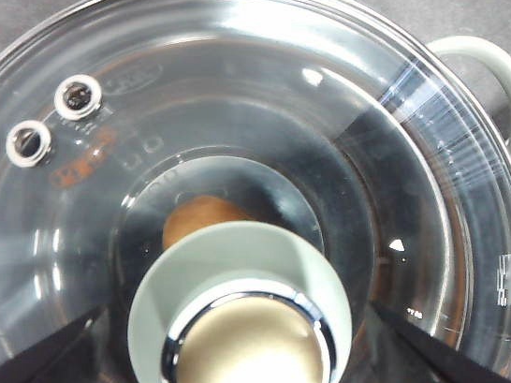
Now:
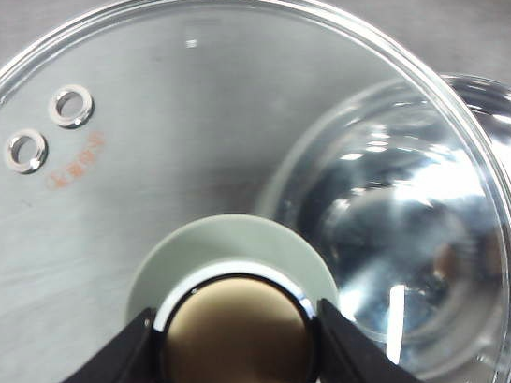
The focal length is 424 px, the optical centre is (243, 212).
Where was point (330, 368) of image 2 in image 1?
on the gripper
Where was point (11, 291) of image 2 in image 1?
out of view
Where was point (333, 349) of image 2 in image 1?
on the gripper
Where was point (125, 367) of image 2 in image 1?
on the gripper
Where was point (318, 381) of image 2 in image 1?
on the gripper
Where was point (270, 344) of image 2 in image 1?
on the gripper
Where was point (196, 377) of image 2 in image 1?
on the gripper
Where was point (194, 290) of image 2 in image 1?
moved
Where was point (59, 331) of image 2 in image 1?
out of view
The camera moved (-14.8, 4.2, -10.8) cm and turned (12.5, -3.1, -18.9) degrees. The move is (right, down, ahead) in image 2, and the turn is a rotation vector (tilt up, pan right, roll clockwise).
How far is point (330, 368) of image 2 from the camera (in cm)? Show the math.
Match in image 1: it moves with the camera, so can't triangulate
Estimated depth ≈ 8.6 cm
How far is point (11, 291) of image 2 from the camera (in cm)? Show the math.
Match in image 1: out of view, so can't triangulate
Estimated depth ≈ 39.2 cm
